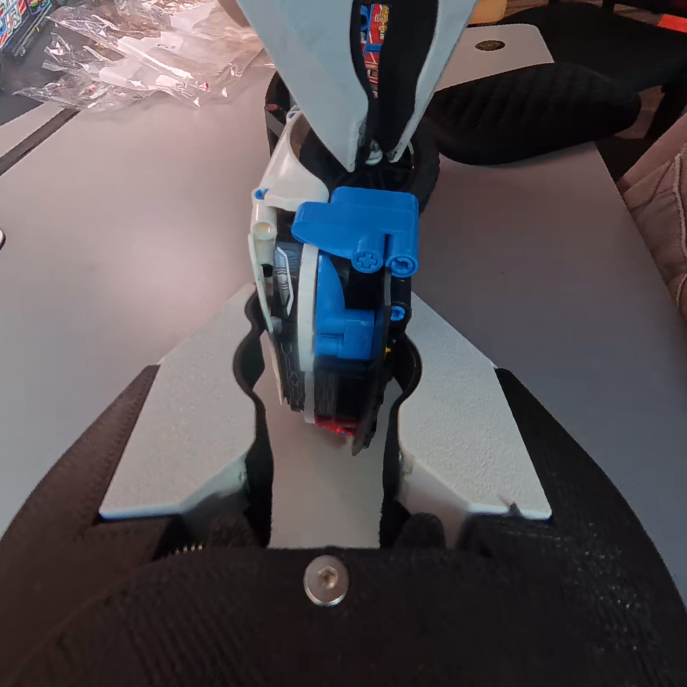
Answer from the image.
Prompt: Does the black chair seat located at <535, 104> appear deeper in the image than the wheel located at <426, 172>?
Response: Yes.

Prompt: the depth at the partly built lego car located at <358, 215>? No need to be exact.
Response: Roughly 0.09 m.

Prompt: Please estimate how far the partly built lego car located at <358, 215> lies from the small grey pin located at <375, 153>. No need to be exact.
Response: approx 0.03 m

Prompt: Give me the range from the camera to the point at <195, 112>. No need to be exact.
Response: 0.43 m.

Prompt: How far away does the point at <374, 136> sit from the point where this was shot? No need to be exact.
Response: I'd estimate 0.10 m.

Prompt: Along the viewing direction, how far away is the small grey pin located at <375, 153>? No need to be exact.
Response: The camera is 0.10 m from the small grey pin located at <375, 153>.

Prompt: Pick the nearer of the point at <497, 484> and the point at <656, 436>.
Response: That would be the point at <497, 484>.

Prompt: Check whether the distance from the camera to the point at <543, 464> exceeds 0.1 m.
Response: No.

